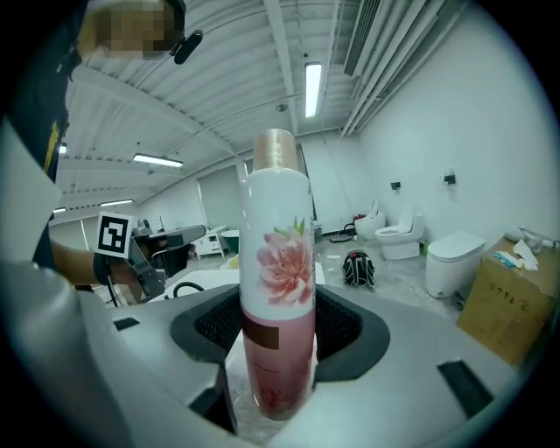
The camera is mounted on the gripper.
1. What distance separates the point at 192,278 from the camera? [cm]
About 127.2 cm.
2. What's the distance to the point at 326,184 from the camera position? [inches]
Roughly 121.8 in from the viewpoint.
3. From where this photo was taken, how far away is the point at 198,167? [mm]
Maybe 3305 mm.
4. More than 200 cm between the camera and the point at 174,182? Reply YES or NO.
YES.
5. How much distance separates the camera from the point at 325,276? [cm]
Depth: 168.4 cm.
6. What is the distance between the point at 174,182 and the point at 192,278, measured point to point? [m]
3.882 m
